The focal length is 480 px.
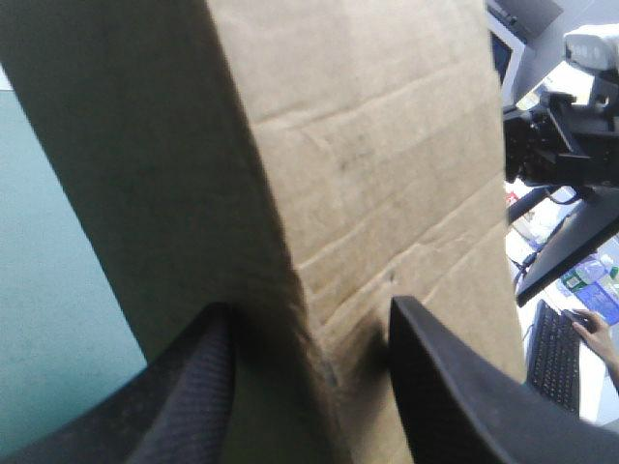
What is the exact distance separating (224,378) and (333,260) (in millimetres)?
35

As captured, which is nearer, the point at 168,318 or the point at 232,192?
the point at 232,192

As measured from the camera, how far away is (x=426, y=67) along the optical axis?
5.40 inches

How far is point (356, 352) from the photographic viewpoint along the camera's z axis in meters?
0.116

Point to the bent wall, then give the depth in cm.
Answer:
(387, 145), 12.4 cm

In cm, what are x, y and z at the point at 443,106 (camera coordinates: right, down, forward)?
(4.2, -3.1, 14.6)

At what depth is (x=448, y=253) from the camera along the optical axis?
0.151 meters

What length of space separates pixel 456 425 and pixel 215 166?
0.210ft

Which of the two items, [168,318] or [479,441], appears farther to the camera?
[168,318]

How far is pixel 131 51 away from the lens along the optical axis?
0.102 metres

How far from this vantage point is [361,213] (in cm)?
11.6

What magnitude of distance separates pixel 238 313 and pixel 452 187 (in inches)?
3.11

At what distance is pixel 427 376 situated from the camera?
8.8 centimetres

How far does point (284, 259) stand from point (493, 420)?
0.156ft

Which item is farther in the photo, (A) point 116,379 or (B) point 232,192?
(A) point 116,379

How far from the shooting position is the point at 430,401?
0.284 feet

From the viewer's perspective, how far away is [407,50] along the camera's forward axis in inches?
5.10

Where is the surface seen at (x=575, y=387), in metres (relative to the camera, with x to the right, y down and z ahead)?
(0.487, 0.324, 0.871)
